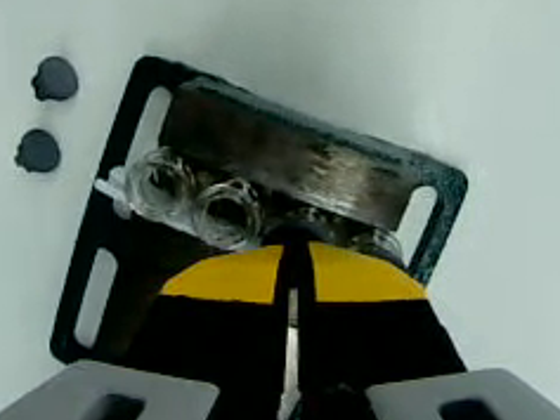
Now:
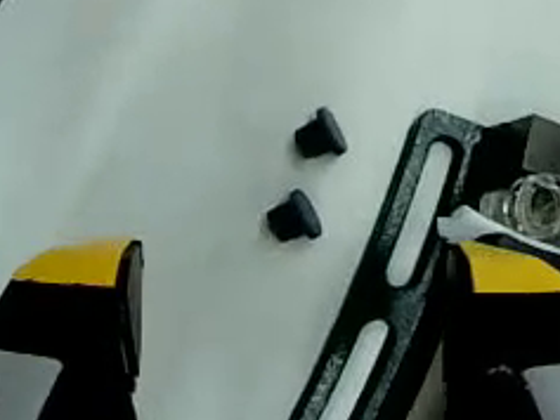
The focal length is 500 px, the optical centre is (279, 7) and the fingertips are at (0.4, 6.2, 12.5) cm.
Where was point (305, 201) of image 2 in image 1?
[41, 140]
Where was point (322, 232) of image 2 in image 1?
[58, 165]
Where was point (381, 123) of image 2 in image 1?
[110, 69]
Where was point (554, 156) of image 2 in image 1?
[192, 136]
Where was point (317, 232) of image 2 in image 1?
[50, 166]
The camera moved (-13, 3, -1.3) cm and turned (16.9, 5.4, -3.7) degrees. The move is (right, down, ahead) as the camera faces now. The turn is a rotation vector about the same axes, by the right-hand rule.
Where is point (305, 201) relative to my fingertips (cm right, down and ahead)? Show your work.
In image 1: (41, 140)
Lens distortion: too large to triangulate
Depth by eye: about 16.6 cm
Right of the camera: about 0.9 cm
Down from the camera: about 6.8 cm
Offset = (right, down, depth) - fingertips = (0.9, 6.8, 16.6) - (0.4, 6.2, 12.5) = (0.5, 0.6, 4.1) cm
Would the fingertips close on that exact spot? no
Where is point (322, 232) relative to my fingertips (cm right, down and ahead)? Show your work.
In image 1: (58, 165)
Lens distortion: too large to triangulate
Depth by eye: about 16.1 cm
Right of the camera: about 1.5 cm
Down from the camera: about 7.8 cm
Offset = (right, down, depth) - fingertips = (1.5, 7.8, 16.1) - (0.4, 6.2, 12.5) = (1.1, 1.6, 3.6) cm
Would the fingertips close on that exact spot? no
